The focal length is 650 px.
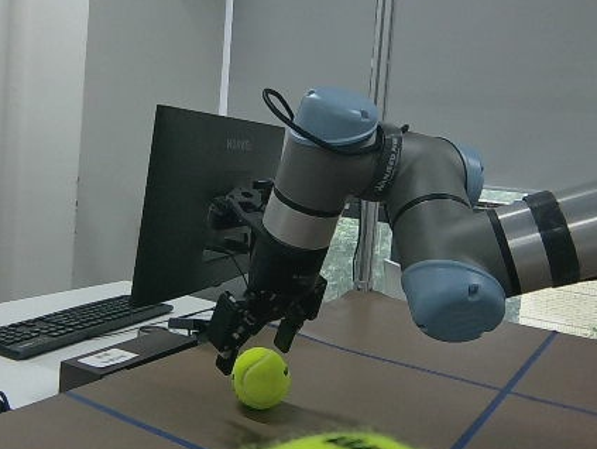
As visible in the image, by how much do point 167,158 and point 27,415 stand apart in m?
0.450

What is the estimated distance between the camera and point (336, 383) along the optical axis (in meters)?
0.856

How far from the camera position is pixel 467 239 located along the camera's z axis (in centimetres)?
54.3

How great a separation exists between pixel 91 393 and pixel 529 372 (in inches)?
24.15

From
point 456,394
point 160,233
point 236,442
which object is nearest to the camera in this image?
point 236,442

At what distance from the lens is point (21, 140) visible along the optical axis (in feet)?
7.874

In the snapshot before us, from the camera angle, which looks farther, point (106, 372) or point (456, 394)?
point (106, 372)

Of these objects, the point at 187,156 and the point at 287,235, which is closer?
the point at 287,235

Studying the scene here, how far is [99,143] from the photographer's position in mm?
2363

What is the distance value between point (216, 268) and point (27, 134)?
1500mm

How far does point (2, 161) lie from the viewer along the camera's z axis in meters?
2.433

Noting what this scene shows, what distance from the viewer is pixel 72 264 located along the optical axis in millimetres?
2339

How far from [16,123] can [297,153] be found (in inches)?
83.71

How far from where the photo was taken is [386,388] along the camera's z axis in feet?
2.809

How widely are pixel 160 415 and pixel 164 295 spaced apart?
1.247ft

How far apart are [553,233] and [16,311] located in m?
1.207

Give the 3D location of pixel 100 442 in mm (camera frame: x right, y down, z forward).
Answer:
(-191, 211, 638)

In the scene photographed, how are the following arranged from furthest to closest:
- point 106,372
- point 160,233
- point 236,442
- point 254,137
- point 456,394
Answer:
point 254,137 → point 160,233 → point 106,372 → point 456,394 → point 236,442

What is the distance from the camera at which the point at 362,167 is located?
0.590 metres

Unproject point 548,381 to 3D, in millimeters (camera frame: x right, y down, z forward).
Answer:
(347, 218, 940)

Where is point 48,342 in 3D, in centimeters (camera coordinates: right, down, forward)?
(-45.0, 21.2, 117.4)

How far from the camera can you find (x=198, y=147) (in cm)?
108.6

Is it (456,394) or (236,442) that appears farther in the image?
(456,394)
